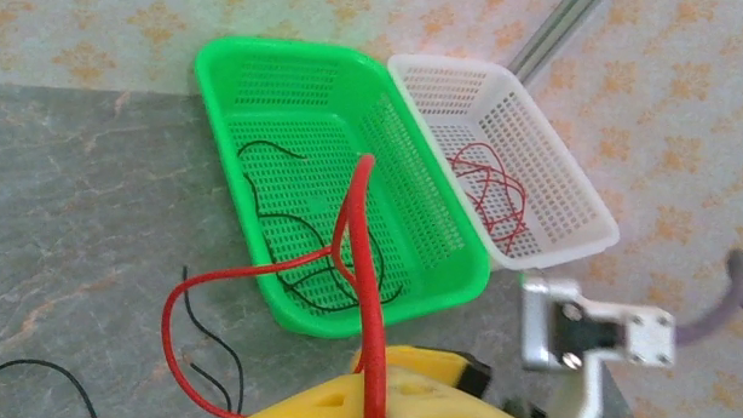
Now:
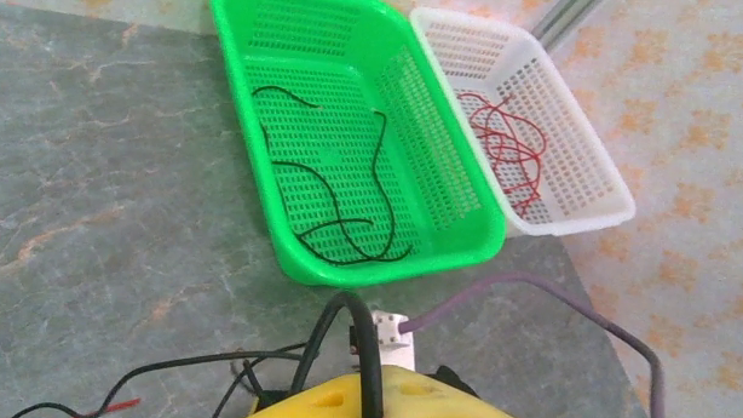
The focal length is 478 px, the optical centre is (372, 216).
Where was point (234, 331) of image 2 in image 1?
[231, 385]
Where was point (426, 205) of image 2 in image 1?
[414, 245]
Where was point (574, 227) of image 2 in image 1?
[560, 256]
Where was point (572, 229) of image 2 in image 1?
[558, 259]
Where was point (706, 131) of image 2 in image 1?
[679, 156]
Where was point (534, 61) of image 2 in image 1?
[512, 94]
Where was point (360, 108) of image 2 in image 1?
[345, 154]
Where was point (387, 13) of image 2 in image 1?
[366, 63]
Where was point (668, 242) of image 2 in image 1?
[654, 265]
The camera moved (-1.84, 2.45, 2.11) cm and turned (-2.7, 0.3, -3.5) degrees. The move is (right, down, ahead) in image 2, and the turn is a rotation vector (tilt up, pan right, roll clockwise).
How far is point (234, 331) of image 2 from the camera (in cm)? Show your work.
Same point in image 1: (231, 385)
Lens distortion: small
Corrected for the turn = (231, 385) rotated by (2.7, -0.3, 3.5) degrees = (221, 352)
Disparity in y = 352 - 331 = 21 px
Pixels from centre = 352 - 216 = 136 px
Depth = (focal length * move down - pixels from centre * move ahead) / disparity = (478 * 2.45 - 136 * 2.11) / 21 = (1171.1 - 286.96) / 21 = 884.14 / 21 = 42.1 cm
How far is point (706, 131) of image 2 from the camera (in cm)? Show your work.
Same point in image 1: (679, 156)
Lens distortion: small
Corrected for the turn = (679, 156) rotated by (2.7, -0.3, 3.5) degrees = (681, 152)
Disparity in x = 681 - 706 = -25 px
Pixels from centre = 681 - 372 = 309 px
Depth = (focal length * move right - pixels from centre * move ahead) / disparity = (478 * (-1.84) - 309 * 2.11) / (-25) = (-879.52 - 651.99) / (-25) = -1531.51 / (-25) = 61.3 cm
